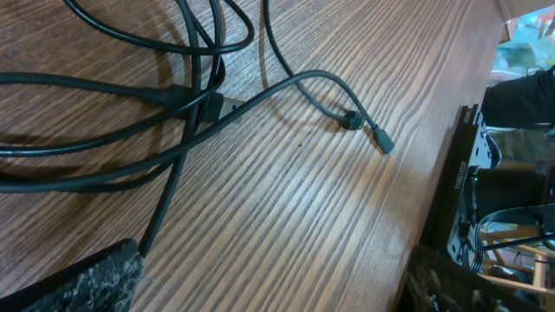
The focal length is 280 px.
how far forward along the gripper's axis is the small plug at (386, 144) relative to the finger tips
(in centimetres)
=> 17.0
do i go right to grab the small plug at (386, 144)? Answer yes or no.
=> yes
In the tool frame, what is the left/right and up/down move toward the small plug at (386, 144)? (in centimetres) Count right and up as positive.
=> (10.1, -3.3)
